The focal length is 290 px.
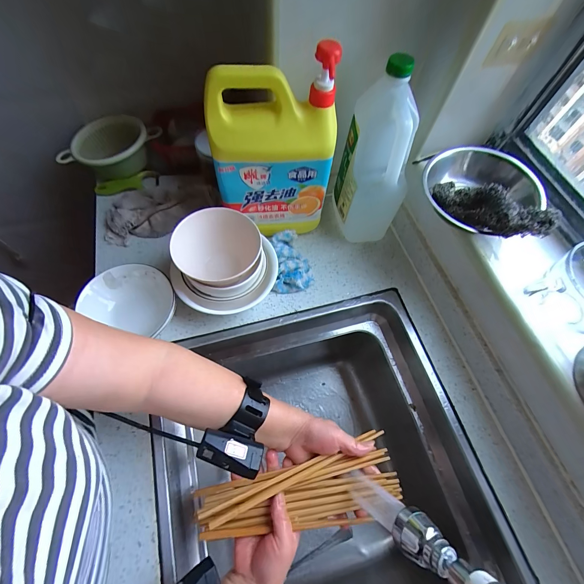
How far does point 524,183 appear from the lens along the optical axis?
41.4 cm

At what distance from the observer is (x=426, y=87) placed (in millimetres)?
463

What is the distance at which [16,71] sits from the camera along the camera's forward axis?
0.518m

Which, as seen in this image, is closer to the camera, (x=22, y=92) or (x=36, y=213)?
(x=22, y=92)

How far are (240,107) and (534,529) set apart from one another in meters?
0.683

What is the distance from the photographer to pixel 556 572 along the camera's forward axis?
0.363 m

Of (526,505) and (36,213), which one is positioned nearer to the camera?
(526,505)

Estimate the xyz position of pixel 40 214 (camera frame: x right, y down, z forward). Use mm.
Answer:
(-673, -207, 775)

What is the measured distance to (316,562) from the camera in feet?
1.753

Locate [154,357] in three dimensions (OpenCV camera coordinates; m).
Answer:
(-0.144, 0.069, 0.302)

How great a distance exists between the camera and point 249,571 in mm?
321

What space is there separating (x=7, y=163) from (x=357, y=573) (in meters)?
1.106

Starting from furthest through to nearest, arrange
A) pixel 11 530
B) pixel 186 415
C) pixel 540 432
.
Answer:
pixel 540 432
pixel 186 415
pixel 11 530

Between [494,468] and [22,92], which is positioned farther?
[22,92]

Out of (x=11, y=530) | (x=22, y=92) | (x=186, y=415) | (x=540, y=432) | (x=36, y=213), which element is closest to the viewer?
(x=11, y=530)

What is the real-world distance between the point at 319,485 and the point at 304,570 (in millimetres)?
313

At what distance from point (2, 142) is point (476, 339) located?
100.9 centimetres

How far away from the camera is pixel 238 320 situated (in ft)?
1.608

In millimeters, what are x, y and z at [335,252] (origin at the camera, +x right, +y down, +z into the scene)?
(84, -77, 563)

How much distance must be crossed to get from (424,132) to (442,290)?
0.266 metres

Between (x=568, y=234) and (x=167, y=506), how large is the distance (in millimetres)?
683

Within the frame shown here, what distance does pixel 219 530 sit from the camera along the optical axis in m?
0.336

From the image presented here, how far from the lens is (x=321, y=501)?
35.6 cm
